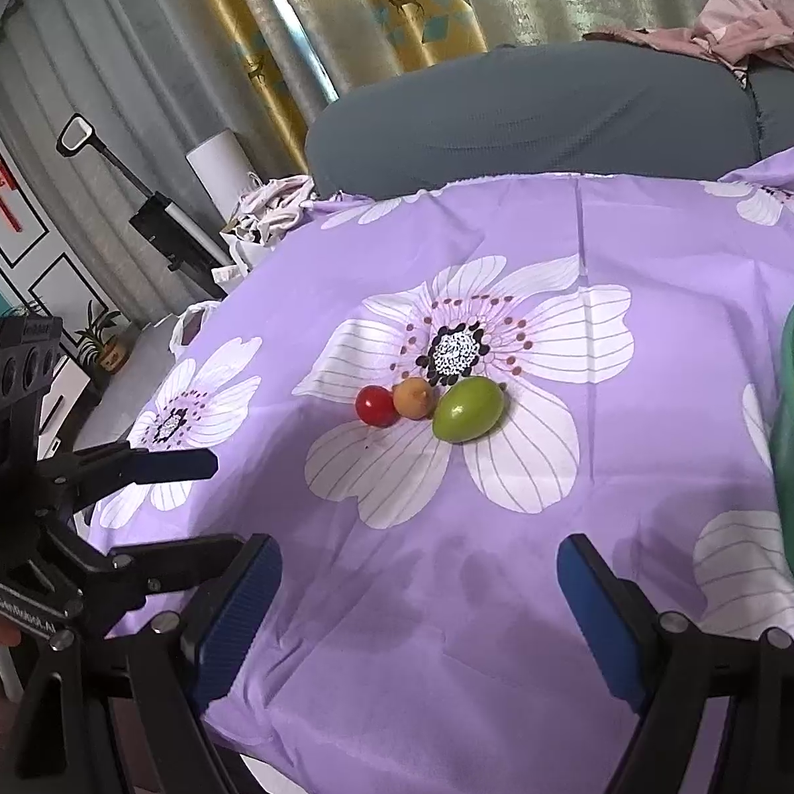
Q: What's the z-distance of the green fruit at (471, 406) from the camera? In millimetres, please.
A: Looks like 227 millimetres.
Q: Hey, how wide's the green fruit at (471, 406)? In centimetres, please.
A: About 4.5 centimetres, judging by the image.
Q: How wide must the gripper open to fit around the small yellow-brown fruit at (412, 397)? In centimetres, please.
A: About 2.6 centimetres, judging by the image.
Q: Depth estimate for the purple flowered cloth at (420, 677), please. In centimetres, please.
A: 15.5 centimetres, roughly.
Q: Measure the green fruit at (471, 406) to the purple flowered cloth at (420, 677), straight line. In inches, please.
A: roughly 5.7 inches
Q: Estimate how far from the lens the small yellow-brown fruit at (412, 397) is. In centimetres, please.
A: Close to 25.7 centimetres.
